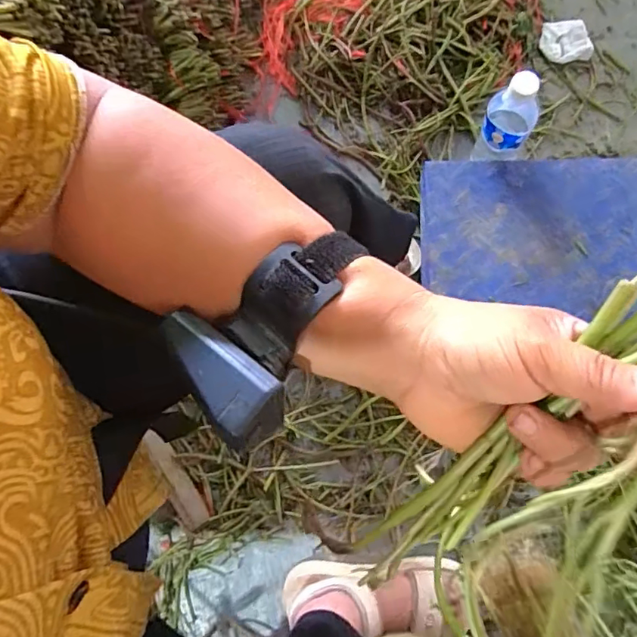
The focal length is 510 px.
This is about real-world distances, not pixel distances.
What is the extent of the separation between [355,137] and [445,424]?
2.206 feet

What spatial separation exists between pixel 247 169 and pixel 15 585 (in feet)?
0.63

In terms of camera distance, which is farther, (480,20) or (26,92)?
(480,20)

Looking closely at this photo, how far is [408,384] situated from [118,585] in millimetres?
159

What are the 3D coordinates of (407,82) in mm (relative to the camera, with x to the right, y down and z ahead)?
(144, -378, 774)

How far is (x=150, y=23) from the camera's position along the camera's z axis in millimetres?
678

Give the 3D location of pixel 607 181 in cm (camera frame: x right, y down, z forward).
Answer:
(40.3, -19.1, 66.1)

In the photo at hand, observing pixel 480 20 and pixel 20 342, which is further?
pixel 480 20

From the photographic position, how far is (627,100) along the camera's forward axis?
0.78m

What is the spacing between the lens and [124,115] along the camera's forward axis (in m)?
0.25

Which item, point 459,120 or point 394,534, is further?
point 459,120

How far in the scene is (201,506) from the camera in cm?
73.0

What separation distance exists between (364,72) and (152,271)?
0.67 m

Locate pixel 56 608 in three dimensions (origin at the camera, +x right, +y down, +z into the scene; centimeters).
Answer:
(-9.5, 10.6, 20.4)

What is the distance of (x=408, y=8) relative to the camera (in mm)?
788

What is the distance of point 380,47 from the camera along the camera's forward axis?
0.79 m

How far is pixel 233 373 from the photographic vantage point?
23.1cm

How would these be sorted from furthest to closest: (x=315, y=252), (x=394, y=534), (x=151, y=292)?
(x=394, y=534) > (x=151, y=292) > (x=315, y=252)

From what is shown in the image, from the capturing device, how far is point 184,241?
0.782ft

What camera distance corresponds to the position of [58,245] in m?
0.28

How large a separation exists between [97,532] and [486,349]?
20.1 centimetres

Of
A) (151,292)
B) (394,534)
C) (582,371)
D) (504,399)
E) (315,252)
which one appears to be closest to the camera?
(582,371)

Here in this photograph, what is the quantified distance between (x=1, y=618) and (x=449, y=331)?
0.19 metres
